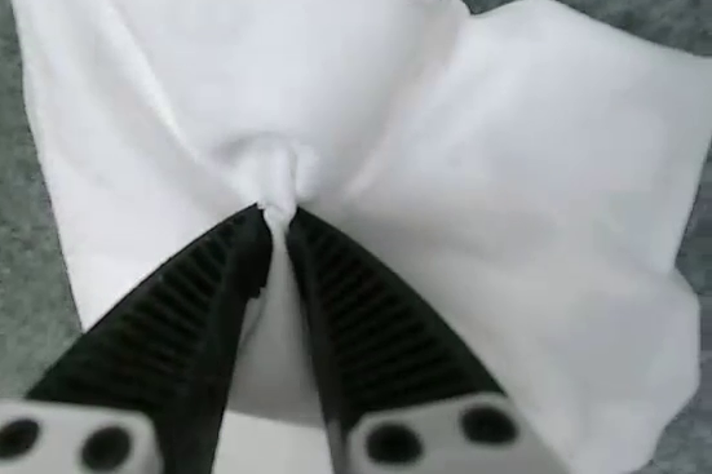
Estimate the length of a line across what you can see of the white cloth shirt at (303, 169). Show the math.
True size ≈ 15.6 cm
Edge pixels: (44, 169), (699, 169)
Size in pixels = 699 - 44 = 655 px
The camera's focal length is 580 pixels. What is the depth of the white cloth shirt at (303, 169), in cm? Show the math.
Distance = focal length × true size / size in pixels = 580 × 15.6 / 655 = 13.8 cm
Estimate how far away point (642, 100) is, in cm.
13.2
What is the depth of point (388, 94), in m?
0.131
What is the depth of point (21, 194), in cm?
15.5
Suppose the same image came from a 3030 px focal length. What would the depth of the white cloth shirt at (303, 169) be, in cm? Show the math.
Distance = focal length × true size / size in pixels = 3030 × 15.6 / 655 = 72.2 cm
